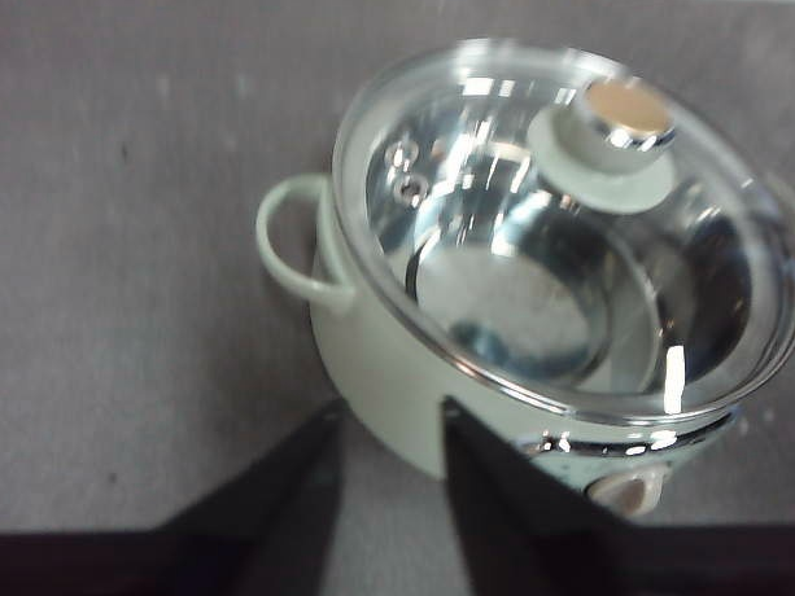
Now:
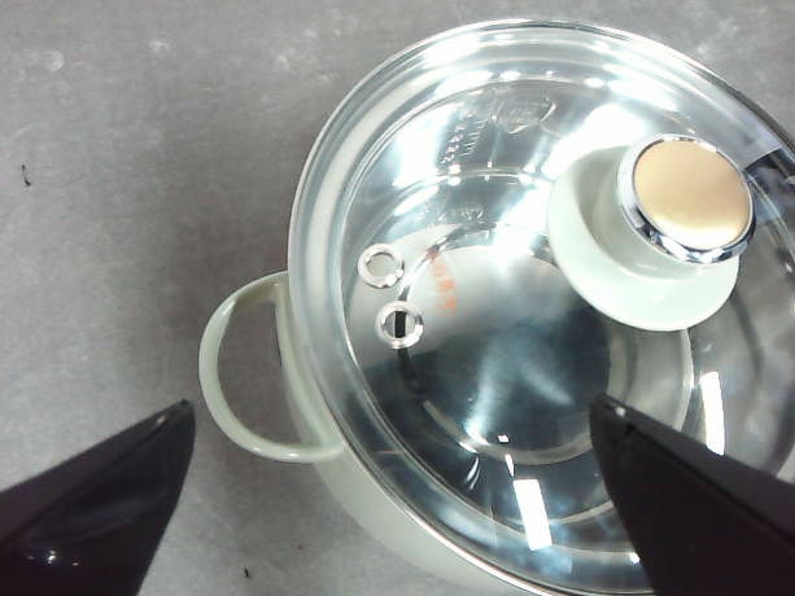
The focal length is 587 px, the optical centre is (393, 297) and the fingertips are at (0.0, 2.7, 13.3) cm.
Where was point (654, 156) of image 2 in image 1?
[598, 88]
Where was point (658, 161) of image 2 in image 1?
[601, 91]
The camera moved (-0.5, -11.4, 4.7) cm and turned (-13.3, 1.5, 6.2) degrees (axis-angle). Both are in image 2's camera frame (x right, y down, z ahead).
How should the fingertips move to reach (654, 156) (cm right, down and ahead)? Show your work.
In image 1: (598, 88)
Lens distortion: small
Without the rotation = (598, 88) rotated by (13.3, -1.5, -6.2) degrees = (571, -104)
Parallax in y = -104 - 156 = -260 px
Pixels from centre = -104 - 297 = -401 px
Depth = (focal length * move down - pixels from centre * move ahead) / parallax = (587 * (-11.4) - (-401) * 4.7) / (-260) = (-6691.8 - (-1884.7)) / (-260) = -4807.1 / (-260) = 18.5 cm
Right of the camera = (x - centre x) * depth / focal length = (654 - 393) * 18.5 / 587 = 8.2 cm
Down from the camera = (y - centre y) * depth / focal length = (156 - 297) * 18.5 / 587 = -4.4 cm
Offset = (right, down, depth) - fingertips = (8.2, -4.4, 18.5) - (0.0, 2.7, 13.3) = (8.2, -7.1, 5.2) cm
Between the fingers? no
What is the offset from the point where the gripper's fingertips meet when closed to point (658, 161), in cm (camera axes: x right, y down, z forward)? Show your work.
In image 1: (601, 91)
Lens distortion: small
Without the rotation = (601, 91) rotated by (13.3, -1.5, -6.2) degrees = (575, -100)
Parallax in y = -100 - 161 = -261 px
Pixels from centre = -100 - 297 = -397 px
Depth = (focal length * move down - pixels from centre * move ahead) / parallax = (587 * (-11.4) - (-397) * 4.7) / (-261) = (-6691.8 - (-1865.9)) / (-261) = -4825.9 / (-261) = 18.5 cm
Right of the camera = (x - centre x) * depth / focal length = (658 - 393) * 18.5 / 587 = 8.4 cm
Down from the camera = (y - centre y) * depth / focal length = (161 - 297) * 18.5 / 587 = -4.3 cm
Offset = (right, down, depth) - fingertips = (8.4, -4.3, 18.5) - (0.0, 2.7, 13.3) = (8.4, -7.0, 5.2) cm
Between the fingers? no
